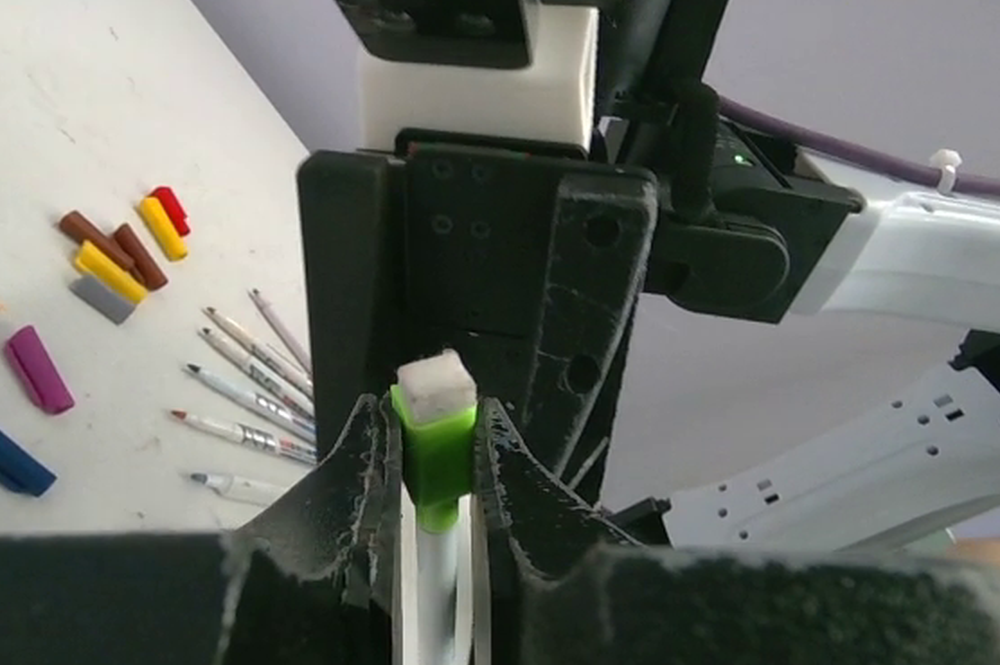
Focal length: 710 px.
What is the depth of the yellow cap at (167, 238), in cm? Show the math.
Actual span: about 4.2 cm
Opposite edges: (145, 200), (180, 259)
Span in the image = sqrt((180 - 145)^2 + (259 - 200)^2) = 69 px
Distance = focal length * actual span / span in the image = 710 * 4.2 / 69 = 43.2 cm
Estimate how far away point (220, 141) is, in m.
0.57
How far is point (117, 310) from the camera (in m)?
0.37
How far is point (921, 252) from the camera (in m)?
0.27
